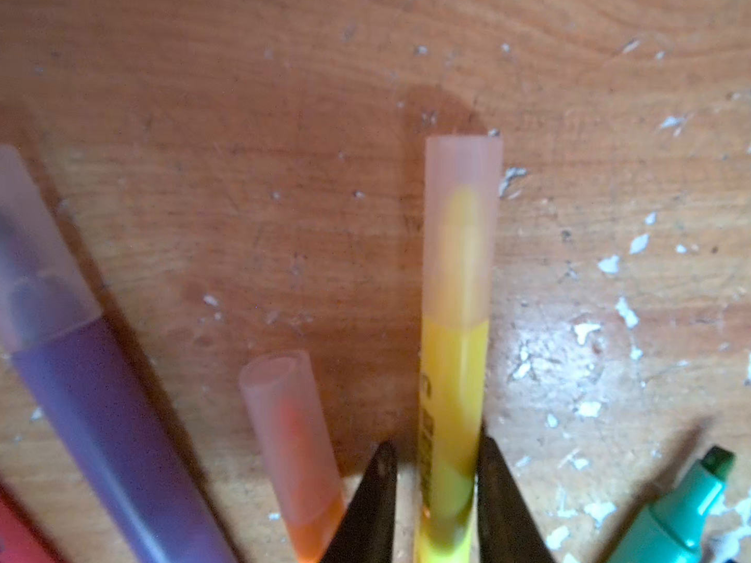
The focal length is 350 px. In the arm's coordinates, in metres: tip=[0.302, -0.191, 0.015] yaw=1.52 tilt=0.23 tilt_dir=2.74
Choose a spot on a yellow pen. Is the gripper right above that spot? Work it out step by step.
Yellow pen: at (453, 390)
Spot straight below the gripper: (427, 458)
Offset right in the picture ≈ 0.005 m
Offset up in the picture ≈ 0.027 m
Picture right, in the arm's axes = (cos(yaw), sin(yaw)) = (cos(1.52), sin(1.52)) = (0.051, 0.999)
Picture up, in the arm's axes = (-sin(yaw), cos(yaw)) = (-0.999, 0.051)
Move = offset right · picture right + offset up · picture up = 0.005 · (0.051, 0.999) + 0.027 · (-0.999, 0.051) = (-0.027, 0.006) m
Target = tip + move = (0.302, -0.191) + (-0.027, 0.006) = (0.275, -0.185) m
Length of the move = √((-0.027)² + 0.006²) = 0.028 m
Lined up (within 0.02 m)? 0.028 ≥ 0.02, so no
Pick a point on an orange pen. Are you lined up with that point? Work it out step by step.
Orange pen: at (313, 534)
Spot straight below the gripper: (427, 458)
Offset right in the picture ≈ -0.030 m
Offset up in the picture ≈ -0.010 m
Picture right, in the arm's axes = (cos(yaw), sin(yaw)) = (cos(1.52), sin(1.52)) = (0.051, 0.999)
Picture up, in the arm's axes = (-sin(yaw), cos(yaw)) = (-0.999, 0.051)
Move = offset right · picture right + offset up · picture up = -0.030 · (0.051, 0.999) + (-0.010) · (-0.999, 0.051) = (0.008, -0.030) m
Target = tip + move = (0.302, -0.191) + (0.008, -0.030) = (0.310, -0.221) m
Length of the move = √(0.008² + (-0.030)²) = 0.031 m
Lined up (within 0.02 m)? 0.031 ≥ 0.02, so no
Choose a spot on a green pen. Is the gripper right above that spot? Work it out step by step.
Green pen: at (678, 520)
Spot straight below the gripper: (427, 458)
Offset right in the picture ≈ 0.068 m
Offset up in the picture ≈ -0.017 m
Picture right, in the arm's axes = (cos(yaw), sin(yaw)) = (cos(1.52), sin(1.52)) = (0.051, 0.999)
Picture up, in the arm's axes = (-sin(yaw), cos(yaw)) = (-0.999, 0.051)
Move = offset right · picture right + offset up · picture up = 0.068 · (0.051, 0.999) + (-0.017) · (-0.999, 0.051) = (0.020, 0.067) m
Target = tip + move = (0.302, -0.191) + (0.020, 0.067) = (0.322, -0.124) m
Length of the move = √(0.020² + 0.067²) = 0.070 m
Lined up (within 0.02 m)? 0.070 ≥ 0.02, so no
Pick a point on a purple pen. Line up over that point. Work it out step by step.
Purple pen: at (111, 418)
Spot straight below the gripper: (427, 458)
Offset right in the picture ≈ -0.071 m
Offset up in the picture ≈ 0.022 m
Picture right, in the arm's axes = (cos(yaw), sin(yaw)) = (cos(1.52), sin(1.52)) = (0.051, 0.999)
Picture up, in the arm's axes = (-sin(yaw), cos(yaw)) = (-0.999, 0.051)
Move = offset right · picture right + offset up · picture up = -0.071 · (0.051, 0.999) + 0.022 · (-0.999, 0.051) = (-0.026, -0.070) m
Target = tip + move = (0.302, -0.191) + (-0.026, -0.070) = (0.276, -0.261) m
Length of the move = √((-0.026)² + (-0.070)²) = 0.075 m
Already lined up (within 0.02 m)? 0.075 ≥ 0.02, so no
